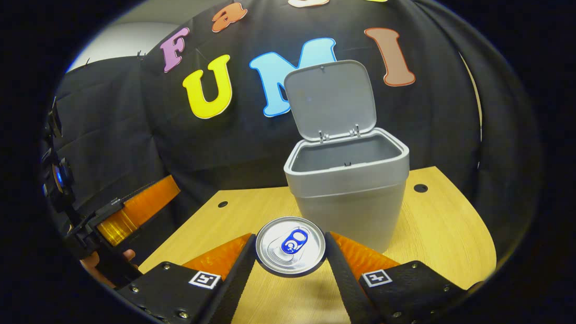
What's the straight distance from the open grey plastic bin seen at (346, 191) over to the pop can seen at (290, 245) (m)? 0.128
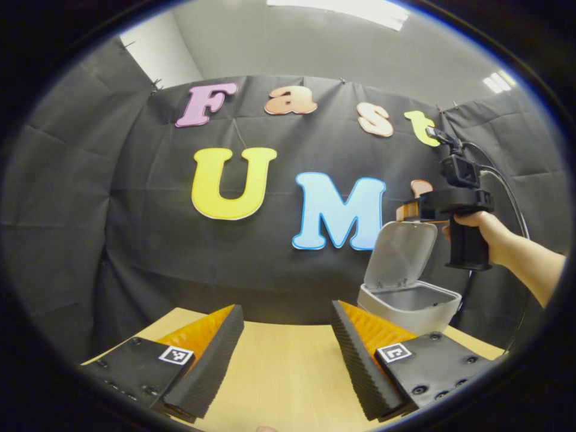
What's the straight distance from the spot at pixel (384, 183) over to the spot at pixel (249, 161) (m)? 0.624
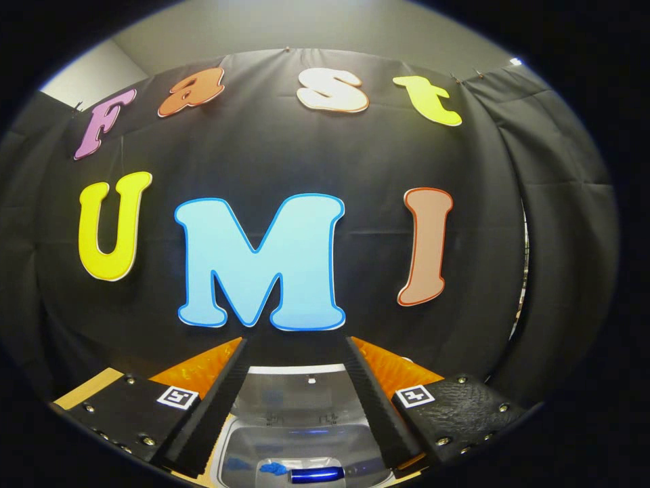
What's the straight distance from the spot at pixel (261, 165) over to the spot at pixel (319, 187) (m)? 0.125
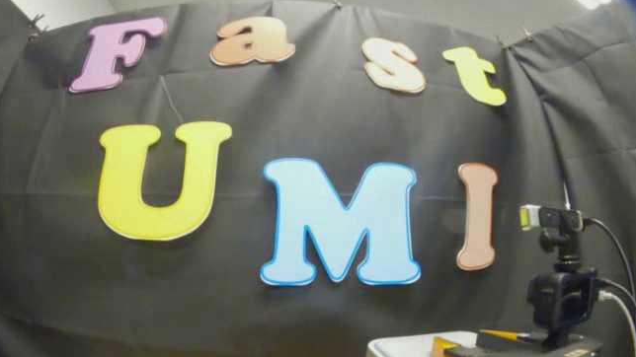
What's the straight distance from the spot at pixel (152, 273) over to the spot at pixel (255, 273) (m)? 0.258
